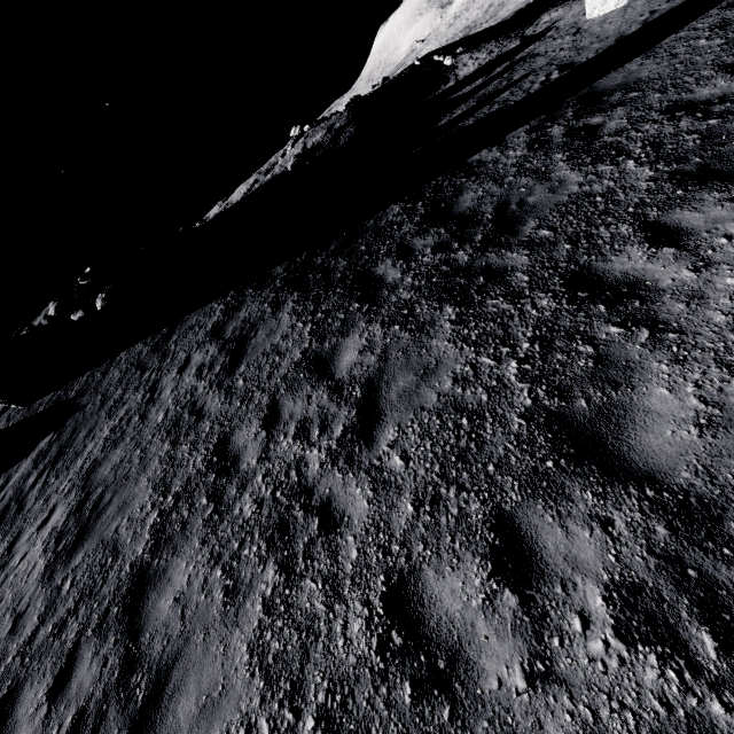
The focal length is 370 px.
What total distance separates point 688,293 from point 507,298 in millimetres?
1864

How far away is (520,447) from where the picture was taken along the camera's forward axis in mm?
3537

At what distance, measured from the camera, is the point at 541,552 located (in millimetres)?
2895

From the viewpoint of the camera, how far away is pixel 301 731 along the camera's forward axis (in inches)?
116

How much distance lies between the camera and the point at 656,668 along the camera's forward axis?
2197mm

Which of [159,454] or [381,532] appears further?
[159,454]

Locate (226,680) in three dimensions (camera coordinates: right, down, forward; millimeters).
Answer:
(-1357, 3030, 3545)

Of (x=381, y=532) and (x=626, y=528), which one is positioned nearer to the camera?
(x=626, y=528)

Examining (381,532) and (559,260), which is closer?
(381,532)

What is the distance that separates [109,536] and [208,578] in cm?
283

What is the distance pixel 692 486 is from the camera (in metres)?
2.68

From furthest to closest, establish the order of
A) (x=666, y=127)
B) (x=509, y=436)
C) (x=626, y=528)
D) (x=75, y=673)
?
(x=666, y=127), (x=75, y=673), (x=509, y=436), (x=626, y=528)

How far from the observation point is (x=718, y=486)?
2.60m

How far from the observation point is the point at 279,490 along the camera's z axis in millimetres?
4883

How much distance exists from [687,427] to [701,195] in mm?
3331

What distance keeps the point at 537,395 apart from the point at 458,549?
5.70 feet

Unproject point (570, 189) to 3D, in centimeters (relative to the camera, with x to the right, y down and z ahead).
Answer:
(330, -287, 595)

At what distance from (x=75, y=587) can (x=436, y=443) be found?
6.12 metres

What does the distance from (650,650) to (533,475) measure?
1.32 m

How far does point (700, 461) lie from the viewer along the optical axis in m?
2.75

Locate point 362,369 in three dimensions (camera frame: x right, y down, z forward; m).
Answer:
(-0.06, 0.04, 5.57)

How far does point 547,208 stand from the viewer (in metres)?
5.93

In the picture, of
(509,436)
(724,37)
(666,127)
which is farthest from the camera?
(724,37)
